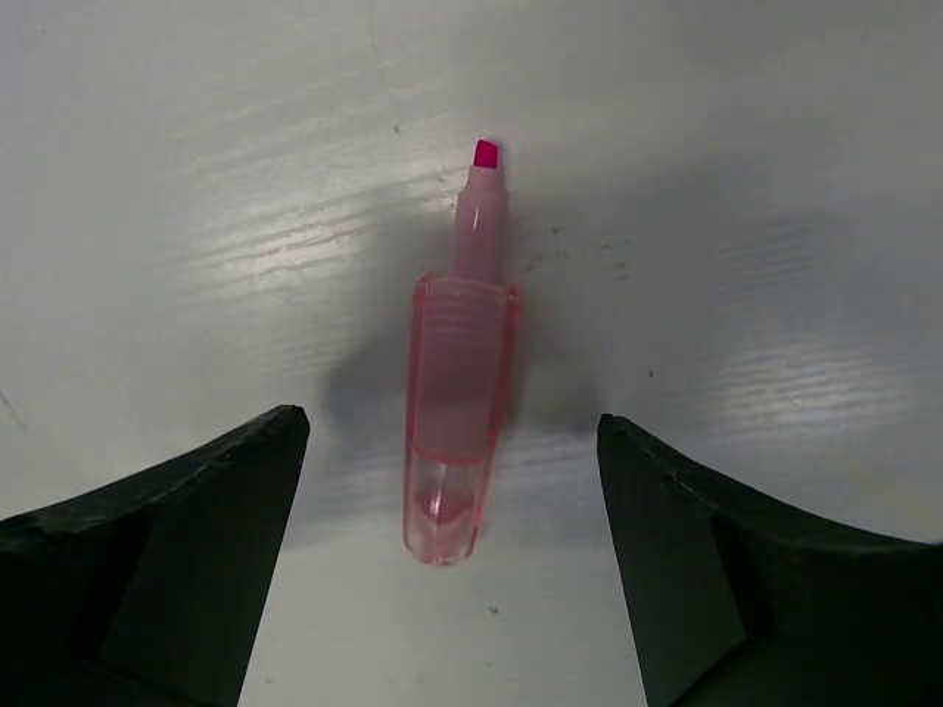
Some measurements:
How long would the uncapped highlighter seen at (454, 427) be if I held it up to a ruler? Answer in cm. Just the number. 12.1
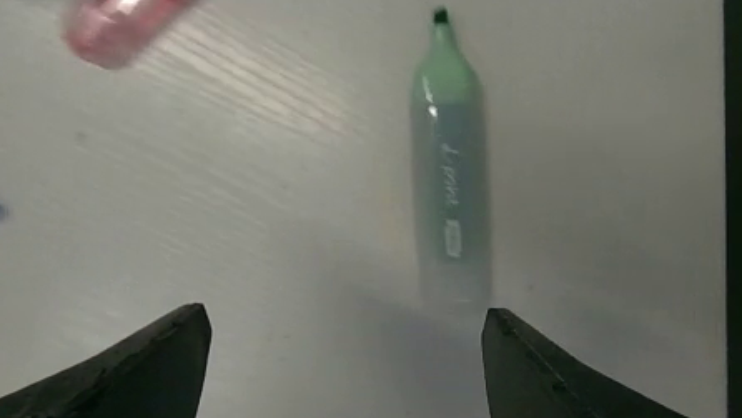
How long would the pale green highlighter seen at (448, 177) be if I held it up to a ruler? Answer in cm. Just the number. 10.4
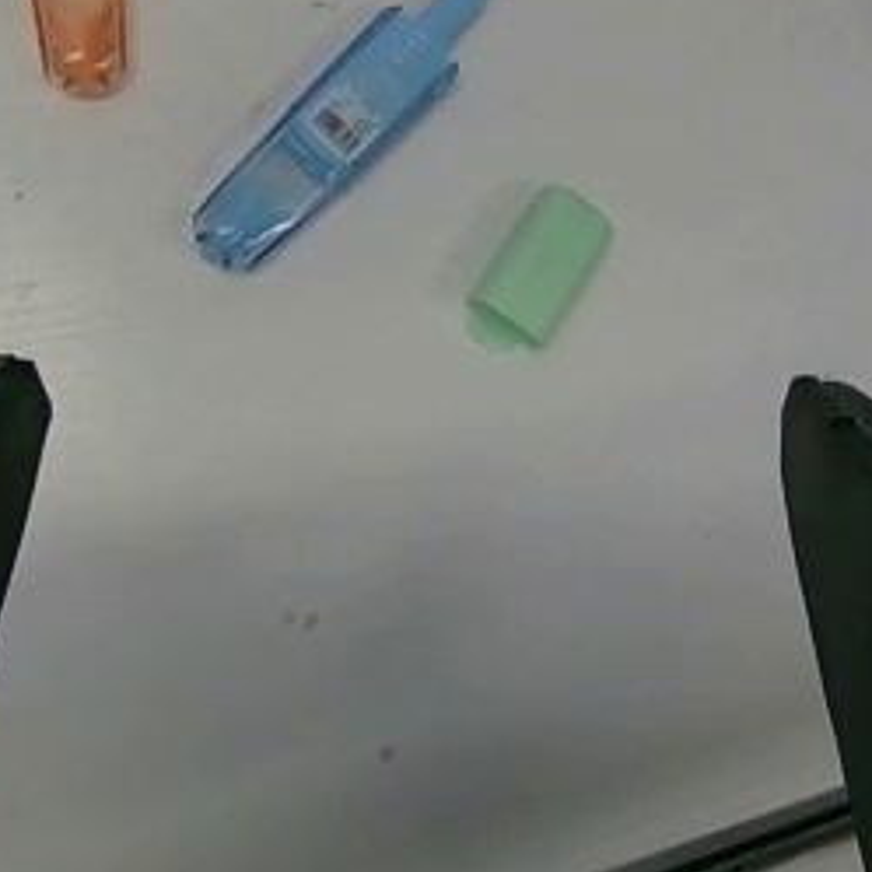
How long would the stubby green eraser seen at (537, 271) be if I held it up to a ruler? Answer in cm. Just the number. 4.3
